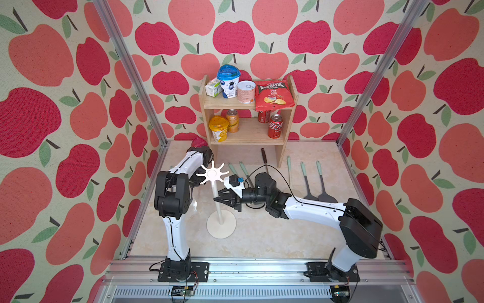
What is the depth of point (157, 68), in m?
0.903
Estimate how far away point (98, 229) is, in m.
0.702
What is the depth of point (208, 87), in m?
0.786
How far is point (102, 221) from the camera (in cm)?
72.7
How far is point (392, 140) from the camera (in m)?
0.837
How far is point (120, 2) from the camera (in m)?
0.715
